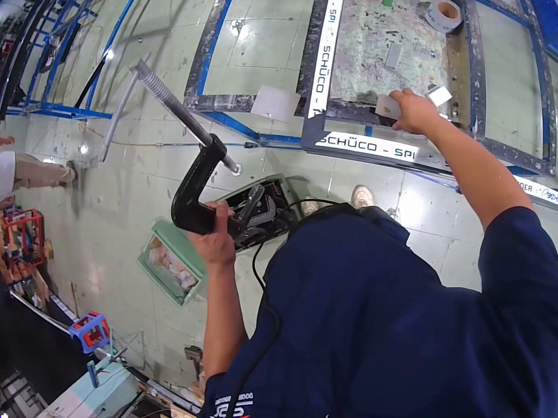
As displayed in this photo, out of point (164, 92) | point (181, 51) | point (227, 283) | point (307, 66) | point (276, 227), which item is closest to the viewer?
point (164, 92)

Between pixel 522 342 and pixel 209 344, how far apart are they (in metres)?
0.468

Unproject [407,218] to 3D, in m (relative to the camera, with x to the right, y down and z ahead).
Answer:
(0.747, 0.053, 1.318)

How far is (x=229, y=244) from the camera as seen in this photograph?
1.371 feet

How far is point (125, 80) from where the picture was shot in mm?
1748

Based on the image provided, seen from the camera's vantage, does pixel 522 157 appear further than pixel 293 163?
No

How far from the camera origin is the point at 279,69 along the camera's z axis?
1.407m

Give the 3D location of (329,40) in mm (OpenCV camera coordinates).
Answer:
(94, -364, 440)

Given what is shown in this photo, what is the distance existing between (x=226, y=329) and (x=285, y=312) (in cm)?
19.3

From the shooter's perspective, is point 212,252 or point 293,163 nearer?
point 212,252

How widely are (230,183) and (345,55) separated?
3.507 ft

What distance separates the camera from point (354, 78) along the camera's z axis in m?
0.645

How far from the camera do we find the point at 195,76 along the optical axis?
646mm

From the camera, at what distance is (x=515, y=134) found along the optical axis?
1074 millimetres

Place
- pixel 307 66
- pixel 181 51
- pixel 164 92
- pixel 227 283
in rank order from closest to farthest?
1. pixel 164 92
2. pixel 227 283
3. pixel 307 66
4. pixel 181 51

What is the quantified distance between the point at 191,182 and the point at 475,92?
0.728 meters

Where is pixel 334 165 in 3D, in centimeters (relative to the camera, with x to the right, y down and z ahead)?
(31.1, -25.2, 138.4)

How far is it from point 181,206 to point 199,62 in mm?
555

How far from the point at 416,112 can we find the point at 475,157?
17.8 cm

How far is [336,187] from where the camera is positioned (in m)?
1.395

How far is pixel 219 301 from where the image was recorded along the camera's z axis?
1.367 ft

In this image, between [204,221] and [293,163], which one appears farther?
[293,163]

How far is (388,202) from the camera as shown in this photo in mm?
1330
